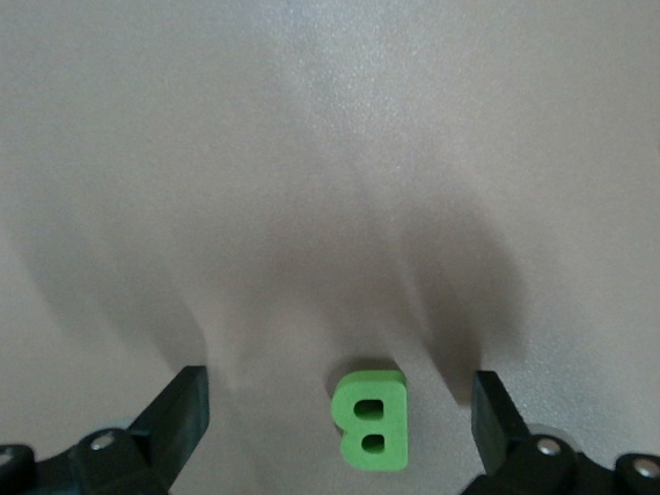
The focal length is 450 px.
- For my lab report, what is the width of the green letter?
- 0.023 m.
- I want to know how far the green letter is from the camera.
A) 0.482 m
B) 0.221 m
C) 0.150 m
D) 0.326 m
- C
